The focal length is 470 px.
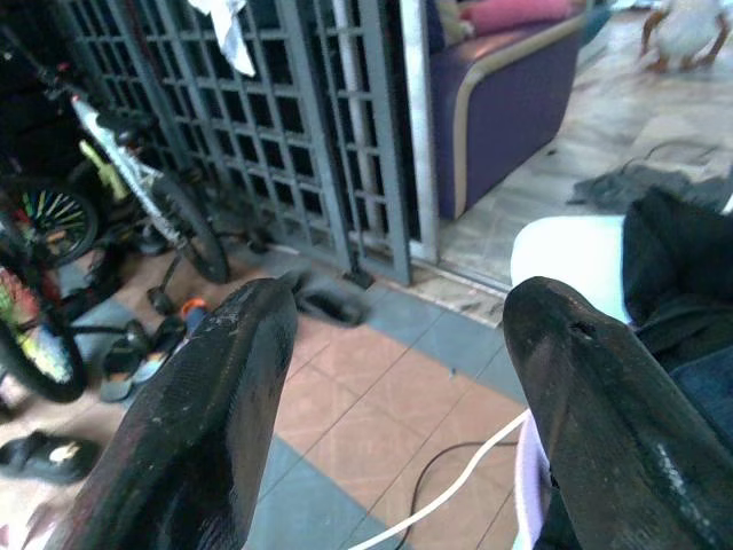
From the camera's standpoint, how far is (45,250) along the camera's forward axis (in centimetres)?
125.7

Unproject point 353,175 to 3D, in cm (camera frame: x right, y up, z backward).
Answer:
(-4.4, 24.6, -118.4)

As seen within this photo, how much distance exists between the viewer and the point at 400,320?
3.840 feet

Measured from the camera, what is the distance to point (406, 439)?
3.034 feet

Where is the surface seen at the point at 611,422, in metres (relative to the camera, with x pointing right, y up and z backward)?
(0.033, -0.021, -0.064)

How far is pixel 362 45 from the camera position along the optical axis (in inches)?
38.70

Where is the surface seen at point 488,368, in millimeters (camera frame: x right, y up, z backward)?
(258, -210, -1018)

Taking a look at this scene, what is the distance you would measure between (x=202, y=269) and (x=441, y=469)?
899mm

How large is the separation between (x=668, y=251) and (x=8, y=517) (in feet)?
3.96

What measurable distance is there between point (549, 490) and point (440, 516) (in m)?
0.61

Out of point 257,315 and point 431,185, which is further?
point 431,185

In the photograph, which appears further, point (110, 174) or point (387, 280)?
point (110, 174)

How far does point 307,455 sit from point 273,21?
0.95 m

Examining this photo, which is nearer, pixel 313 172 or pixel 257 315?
pixel 257 315

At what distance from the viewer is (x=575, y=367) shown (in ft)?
0.24

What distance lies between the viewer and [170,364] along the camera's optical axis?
0.07 m

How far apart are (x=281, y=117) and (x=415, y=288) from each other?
1.854 feet

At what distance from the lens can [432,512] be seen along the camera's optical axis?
81.4 cm

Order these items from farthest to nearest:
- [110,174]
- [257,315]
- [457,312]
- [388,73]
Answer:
[110,174], [457,312], [388,73], [257,315]

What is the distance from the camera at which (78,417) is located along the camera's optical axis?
3.529 feet

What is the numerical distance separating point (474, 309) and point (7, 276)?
3.580ft

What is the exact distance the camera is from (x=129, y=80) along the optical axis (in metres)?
1.54

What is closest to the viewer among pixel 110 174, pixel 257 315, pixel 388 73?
pixel 257 315
